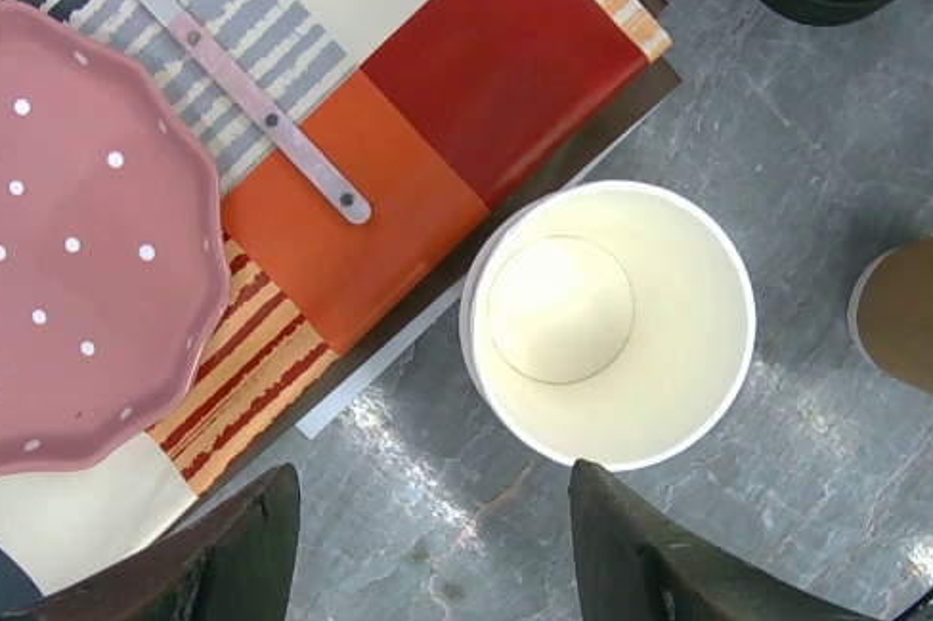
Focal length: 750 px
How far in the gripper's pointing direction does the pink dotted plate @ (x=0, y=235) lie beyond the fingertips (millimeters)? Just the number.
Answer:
174
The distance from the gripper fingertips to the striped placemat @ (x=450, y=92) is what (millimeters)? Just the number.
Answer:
226
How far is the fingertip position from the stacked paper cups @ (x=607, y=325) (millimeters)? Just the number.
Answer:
185
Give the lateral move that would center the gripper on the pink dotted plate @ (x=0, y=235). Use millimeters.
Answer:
left 189
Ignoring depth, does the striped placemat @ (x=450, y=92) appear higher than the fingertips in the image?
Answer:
yes
